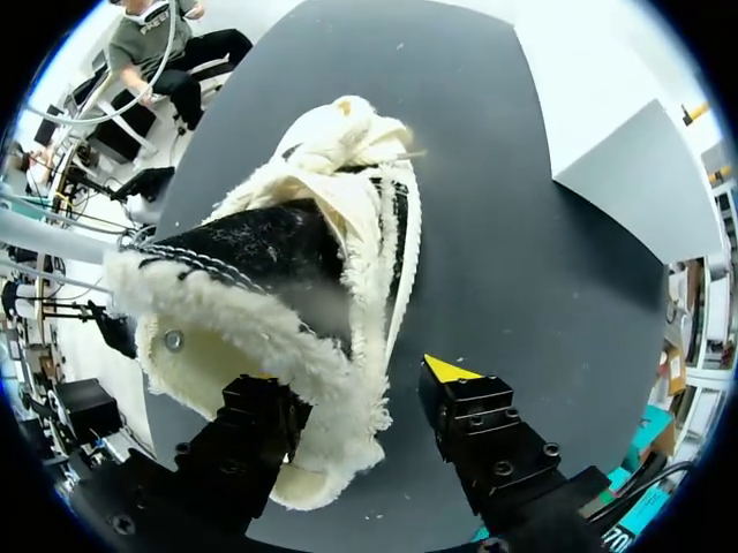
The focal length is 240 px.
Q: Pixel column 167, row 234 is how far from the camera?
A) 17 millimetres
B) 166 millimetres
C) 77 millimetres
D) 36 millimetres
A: B) 166 millimetres
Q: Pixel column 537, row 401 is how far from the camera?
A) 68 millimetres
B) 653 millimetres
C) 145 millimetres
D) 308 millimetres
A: C) 145 millimetres
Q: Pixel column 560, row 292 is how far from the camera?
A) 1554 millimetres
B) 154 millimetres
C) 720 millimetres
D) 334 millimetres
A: B) 154 millimetres
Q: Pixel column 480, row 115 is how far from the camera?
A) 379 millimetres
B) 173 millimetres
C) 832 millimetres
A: B) 173 millimetres
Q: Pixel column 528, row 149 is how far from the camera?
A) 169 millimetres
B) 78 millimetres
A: A) 169 millimetres
